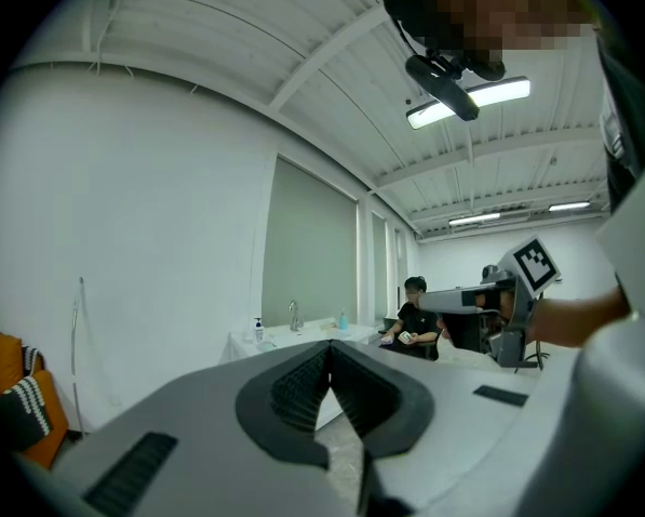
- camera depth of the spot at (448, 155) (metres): 1.65
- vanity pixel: (299, 333)
